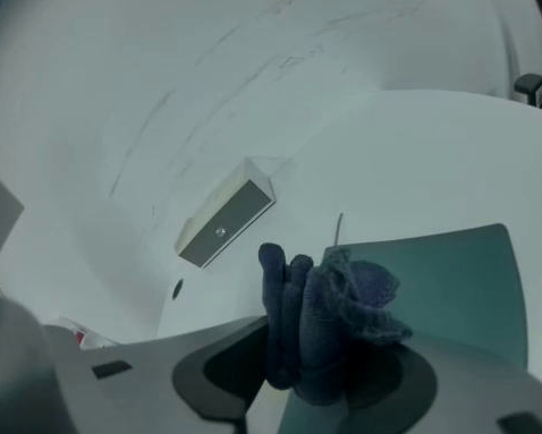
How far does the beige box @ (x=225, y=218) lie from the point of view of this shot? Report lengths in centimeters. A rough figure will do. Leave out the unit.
33

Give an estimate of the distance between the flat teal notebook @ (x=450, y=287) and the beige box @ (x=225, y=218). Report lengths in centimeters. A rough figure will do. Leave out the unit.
33

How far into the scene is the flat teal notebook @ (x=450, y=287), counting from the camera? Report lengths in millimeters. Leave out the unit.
61

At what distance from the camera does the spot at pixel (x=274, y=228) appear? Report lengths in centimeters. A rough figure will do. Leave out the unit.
26

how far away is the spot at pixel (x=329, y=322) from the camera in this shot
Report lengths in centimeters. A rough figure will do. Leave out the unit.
7

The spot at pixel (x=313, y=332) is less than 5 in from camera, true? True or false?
True

